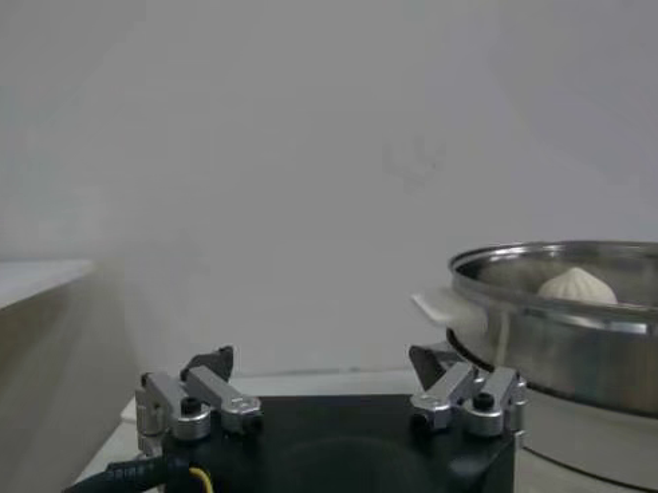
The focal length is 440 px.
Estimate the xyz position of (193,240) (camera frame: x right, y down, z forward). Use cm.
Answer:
(-20.8, -0.9, 66.4)

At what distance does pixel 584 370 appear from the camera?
0.309m

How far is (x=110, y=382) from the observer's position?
0.698 metres

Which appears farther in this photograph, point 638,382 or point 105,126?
point 105,126

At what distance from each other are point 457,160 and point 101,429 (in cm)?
72.4

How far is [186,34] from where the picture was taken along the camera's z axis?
612mm

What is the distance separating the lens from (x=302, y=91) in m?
0.637

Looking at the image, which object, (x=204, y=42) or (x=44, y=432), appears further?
(x=44, y=432)

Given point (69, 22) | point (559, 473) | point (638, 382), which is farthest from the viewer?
point (69, 22)

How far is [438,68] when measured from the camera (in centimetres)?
64.2

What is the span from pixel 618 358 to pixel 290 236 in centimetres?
46.0

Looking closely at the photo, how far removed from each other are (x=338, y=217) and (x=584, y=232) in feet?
1.252

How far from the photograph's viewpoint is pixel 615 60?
0.655 meters

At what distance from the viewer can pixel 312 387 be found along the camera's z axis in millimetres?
670

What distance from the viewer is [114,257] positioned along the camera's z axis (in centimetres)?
66.0

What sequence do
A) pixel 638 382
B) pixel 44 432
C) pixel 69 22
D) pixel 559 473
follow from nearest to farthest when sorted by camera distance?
pixel 638 382 < pixel 559 473 < pixel 69 22 < pixel 44 432

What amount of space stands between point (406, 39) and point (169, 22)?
0.337 metres

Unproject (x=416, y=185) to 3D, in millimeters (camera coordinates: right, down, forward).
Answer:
(129, -91, 672)

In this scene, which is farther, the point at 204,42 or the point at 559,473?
the point at 204,42

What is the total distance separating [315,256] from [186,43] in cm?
36.0

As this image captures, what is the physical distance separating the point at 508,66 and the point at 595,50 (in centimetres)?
12.5

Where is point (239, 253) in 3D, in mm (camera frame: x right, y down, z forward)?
(-139, 11, 674)

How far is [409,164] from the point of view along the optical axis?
665 mm
